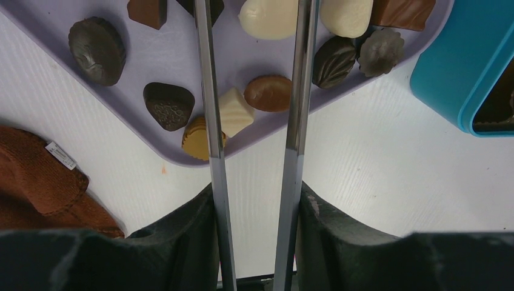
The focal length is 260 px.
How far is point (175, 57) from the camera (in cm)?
16.4
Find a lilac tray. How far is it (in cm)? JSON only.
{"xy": [163, 62], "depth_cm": 16.4}
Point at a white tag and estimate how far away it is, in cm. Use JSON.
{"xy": [52, 148], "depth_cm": 18.6}
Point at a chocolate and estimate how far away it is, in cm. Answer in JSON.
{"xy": [95, 42], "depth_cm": 13.4}
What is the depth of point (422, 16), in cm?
15.8
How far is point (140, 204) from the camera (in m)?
0.238
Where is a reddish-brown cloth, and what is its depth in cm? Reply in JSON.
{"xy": [45, 200], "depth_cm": 19.1}
